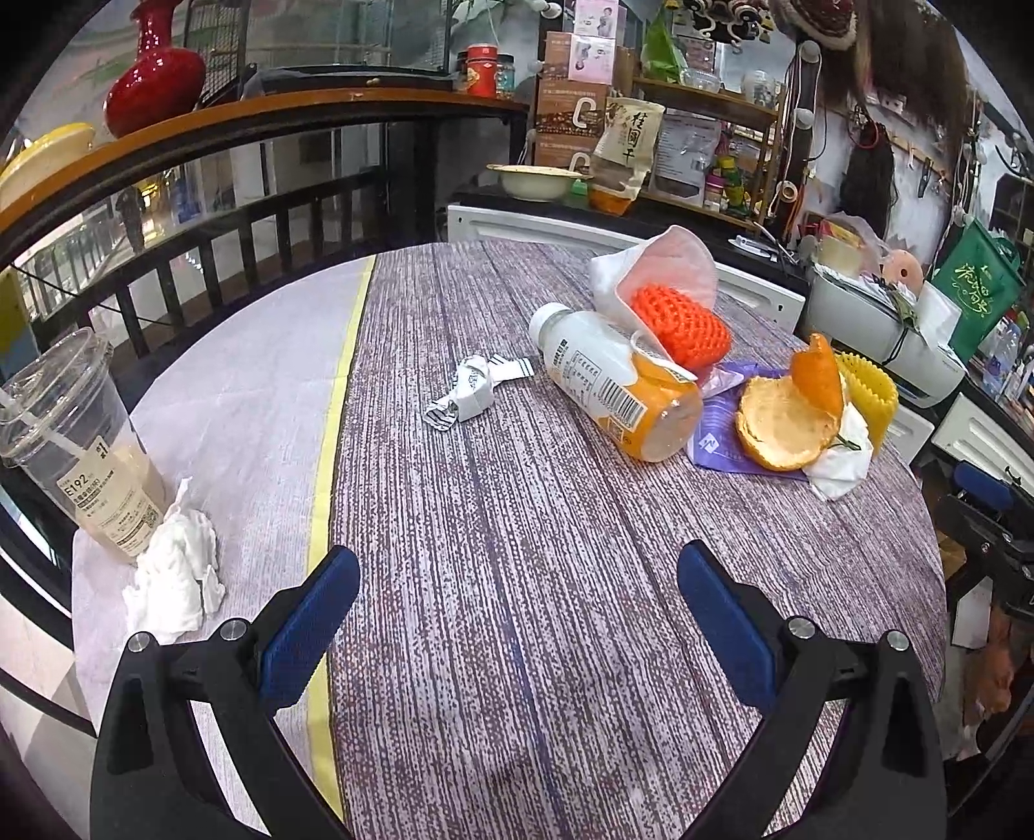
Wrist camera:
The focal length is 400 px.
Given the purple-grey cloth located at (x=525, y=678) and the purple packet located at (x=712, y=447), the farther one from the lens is the purple packet.
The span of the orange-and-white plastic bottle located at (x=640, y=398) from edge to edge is 0.054 m.
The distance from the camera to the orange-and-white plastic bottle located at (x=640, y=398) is 0.211 m.
